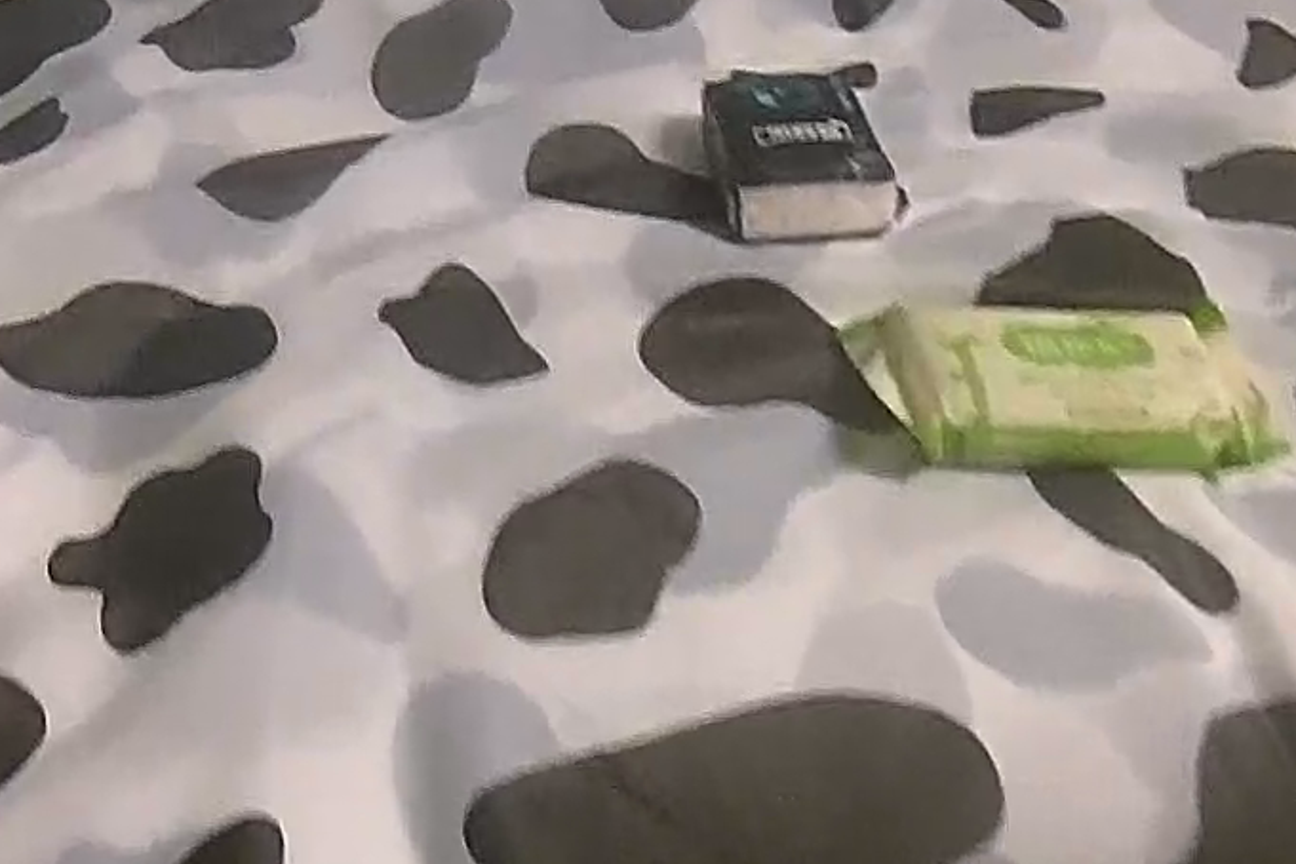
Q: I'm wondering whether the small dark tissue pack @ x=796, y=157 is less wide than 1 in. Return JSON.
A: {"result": false}
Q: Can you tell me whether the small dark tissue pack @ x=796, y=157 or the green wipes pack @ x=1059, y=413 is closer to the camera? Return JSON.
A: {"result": "green wipes pack"}
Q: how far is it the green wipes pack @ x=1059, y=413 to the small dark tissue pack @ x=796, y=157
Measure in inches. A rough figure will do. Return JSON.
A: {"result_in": 5}
